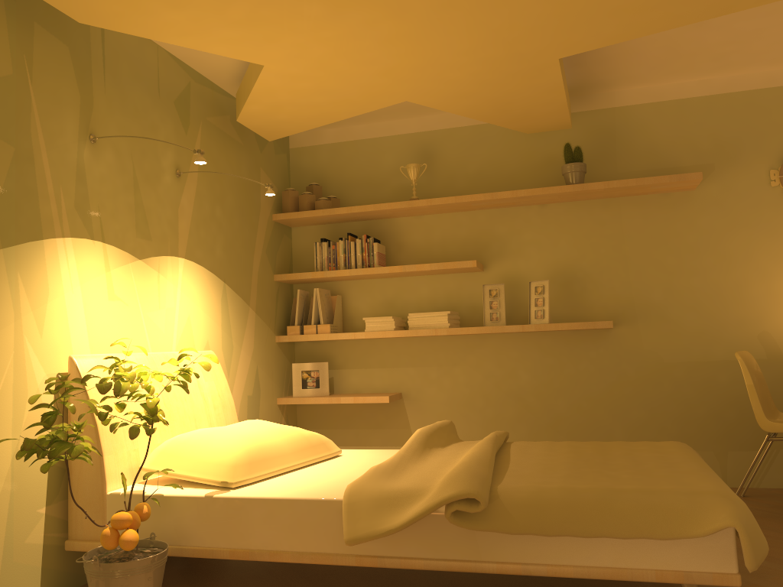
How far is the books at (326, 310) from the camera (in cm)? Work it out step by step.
Opposite edges: (324, 289), (327, 332)
Actual size: about 28.7 cm
Size in the image = sqrt((327 - 324)^2 + (332 - 289)^2) = 43 px
Focal length: about 680 px
Depth = focal length * actual size / size in the image = 680 * 28.7 / 43 = 453.9 cm
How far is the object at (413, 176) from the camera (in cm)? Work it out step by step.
Opposite edges: (413, 163), (413, 200)
Actual size: about 23.9 cm
Size in the image = 200 - 163 = 37 px
Depth = focal length * actual size / size in the image = 680 * 23.9 / 37 = 439.2 cm
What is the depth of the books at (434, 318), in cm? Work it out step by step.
Opposite edges: (407, 317), (459, 317)
Actual size: about 32.6 cm
Size in the image = 459 - 407 = 52 px
Depth = focal length * actual size / size in the image = 680 * 32.6 / 52 = 426.3 cm
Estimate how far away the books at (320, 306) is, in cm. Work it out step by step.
Opposite edges: (319, 288), (320, 323)
Actual size: about 23.4 cm
Size in the image = sqrt((320 - 319)^2 + (323 - 288)^2) = 35 px
Depth = focal length * actual size / size in the image = 680 * 23.4 / 35 = 454.6 cm
